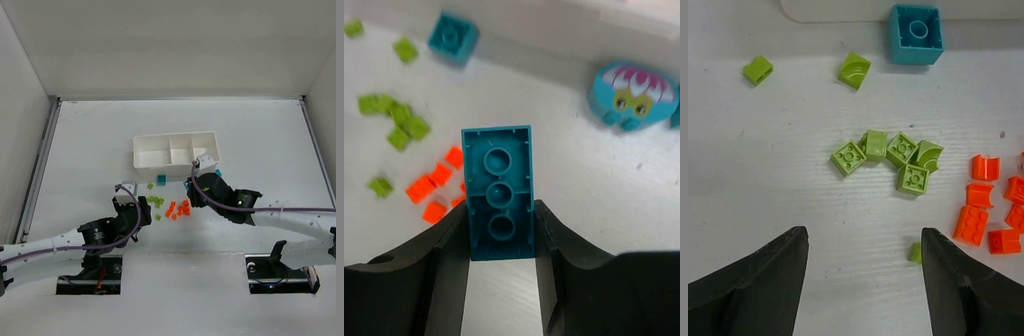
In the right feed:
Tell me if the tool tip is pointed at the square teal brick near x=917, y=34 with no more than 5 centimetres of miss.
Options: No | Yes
Yes
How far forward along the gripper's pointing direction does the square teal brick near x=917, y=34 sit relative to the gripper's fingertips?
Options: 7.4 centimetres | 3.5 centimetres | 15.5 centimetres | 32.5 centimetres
15.5 centimetres
